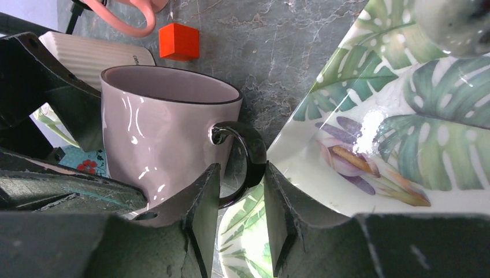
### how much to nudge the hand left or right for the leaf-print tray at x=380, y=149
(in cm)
right 6.8 centimeters

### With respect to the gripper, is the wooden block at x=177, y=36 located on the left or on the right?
left

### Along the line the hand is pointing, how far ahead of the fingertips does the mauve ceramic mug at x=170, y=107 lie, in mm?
13 millimeters

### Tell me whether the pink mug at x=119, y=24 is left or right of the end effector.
left

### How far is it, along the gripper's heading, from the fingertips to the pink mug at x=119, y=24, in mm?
141 millimeters

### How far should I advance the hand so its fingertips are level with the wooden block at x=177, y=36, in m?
0.118 meters

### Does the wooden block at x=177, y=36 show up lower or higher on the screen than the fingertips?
higher

